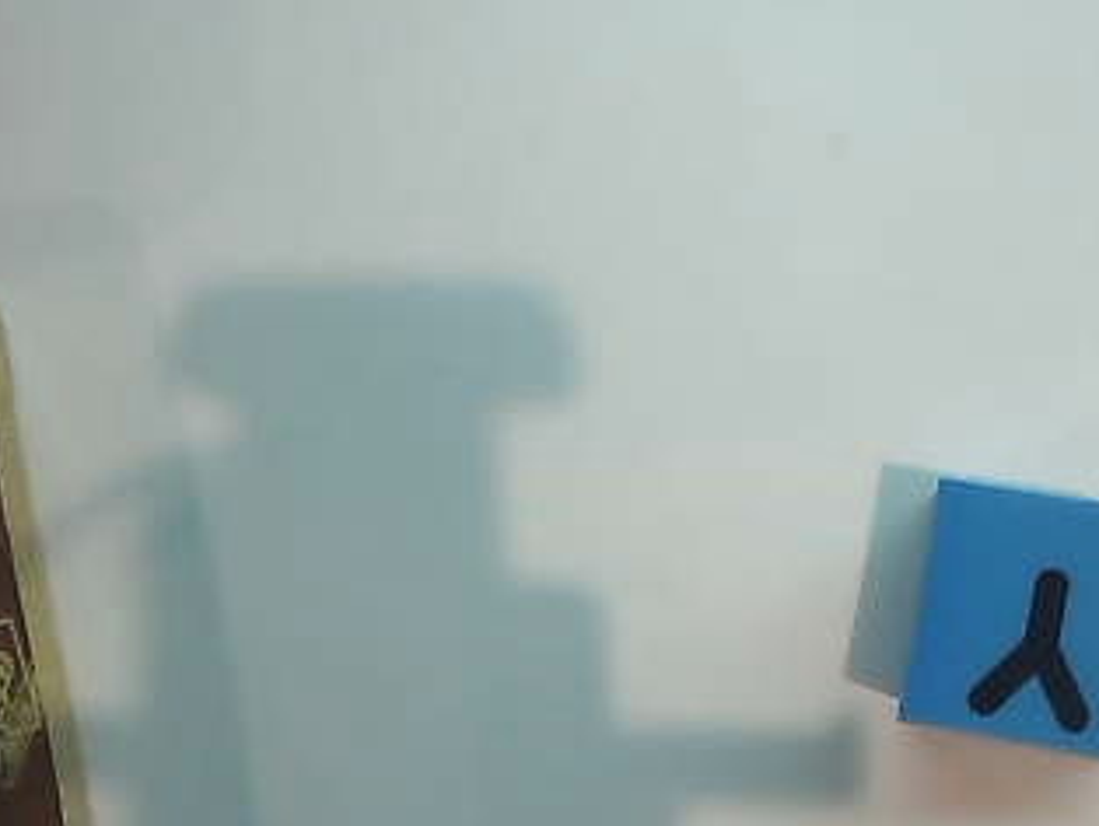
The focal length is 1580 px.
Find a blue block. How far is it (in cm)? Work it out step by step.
Position in the image: (1023, 565)
Endpoints: (1025, 739), (1065, 498)
Apparent size = √((1065 - 1025)² + (739 - 498)²) = 244 px
Actual size ≈ 4.8 cm
Distance from the camera = focal length × actual size / apparent size = 1580 × 4.8 / 244 = 31.1 cm
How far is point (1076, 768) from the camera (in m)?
0.361
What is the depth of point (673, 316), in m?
0.377
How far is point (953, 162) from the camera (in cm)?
36.9
